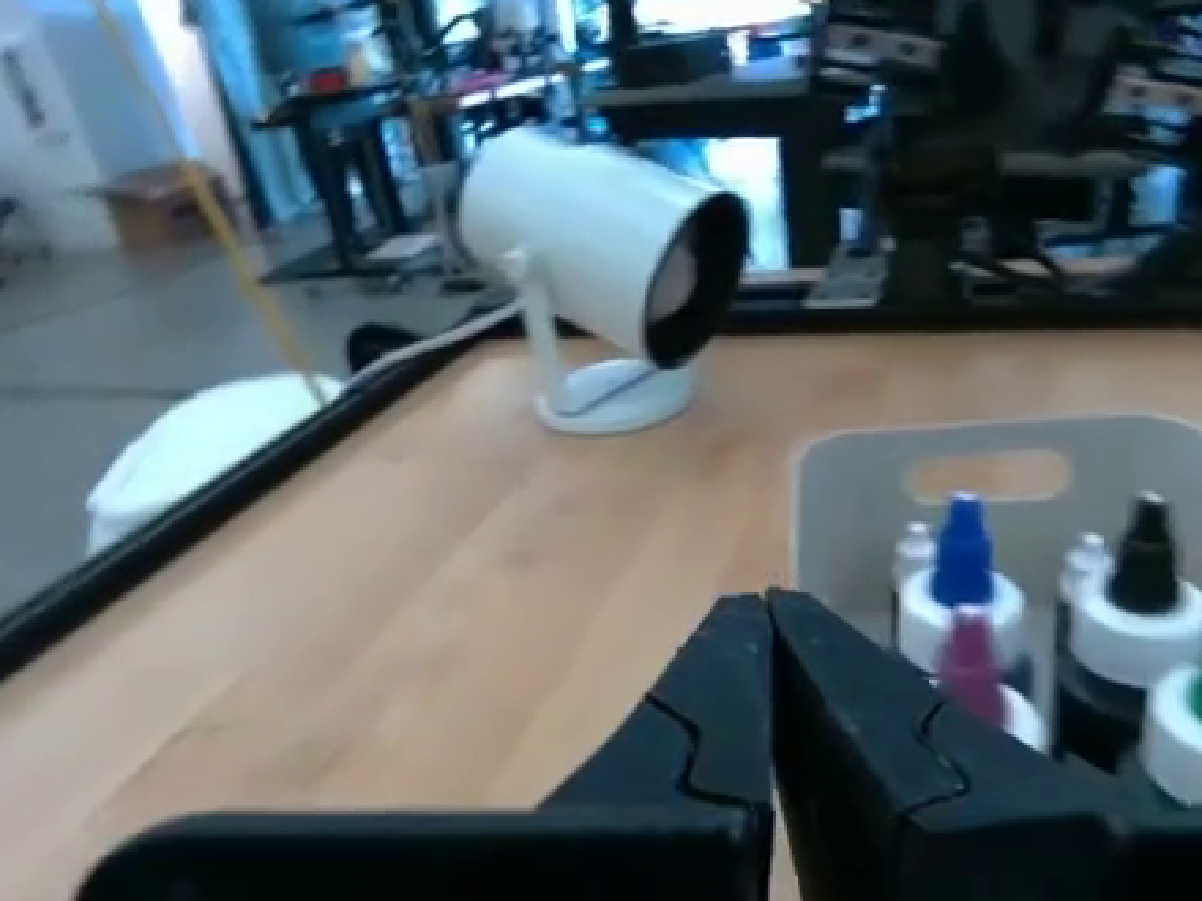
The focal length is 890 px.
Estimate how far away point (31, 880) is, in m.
0.30
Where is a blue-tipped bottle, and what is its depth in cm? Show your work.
Location: (960, 585)
Edge pixels: (900, 593), (1020, 593)
Size in the image = 1020 − 900 = 120 px
Actual size ≈ 2.8 cm
Depth = focal length × actual size / size in the image = 890 × 2.8 / 120 = 20.8 cm
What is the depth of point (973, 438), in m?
0.32
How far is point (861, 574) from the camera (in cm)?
33.5
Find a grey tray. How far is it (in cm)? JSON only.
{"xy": [1132, 454], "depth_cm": 31.0}
